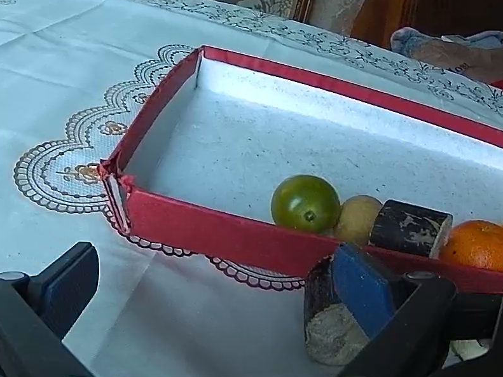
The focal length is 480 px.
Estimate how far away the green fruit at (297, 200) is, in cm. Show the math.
Physical span ~ 3.4 cm
Edge pixels: (272, 195), (339, 209)
Span in the image = sqrt((339 - 272)**2 + (209 - 195)**2) = 68 px
Distance = focal length * physical span / span in the image = 480 * 3.4 / 68 = 24.0 cm
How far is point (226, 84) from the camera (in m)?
0.372
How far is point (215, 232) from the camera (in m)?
0.202
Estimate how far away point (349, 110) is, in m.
0.368
